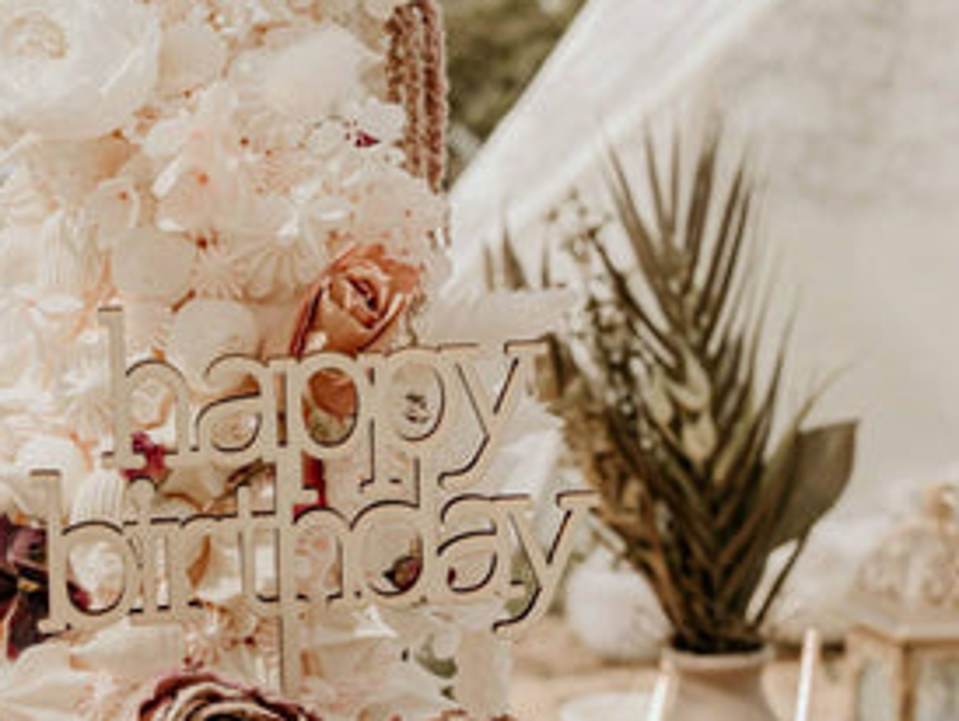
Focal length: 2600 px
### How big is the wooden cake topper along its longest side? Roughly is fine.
161 millimetres.

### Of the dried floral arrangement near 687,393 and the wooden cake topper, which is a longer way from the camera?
The dried floral arrangement.

